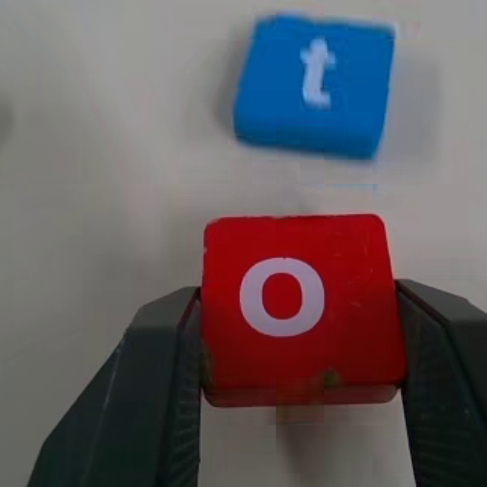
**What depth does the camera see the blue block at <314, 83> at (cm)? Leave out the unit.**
12.5

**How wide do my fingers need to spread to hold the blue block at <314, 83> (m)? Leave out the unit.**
0.031

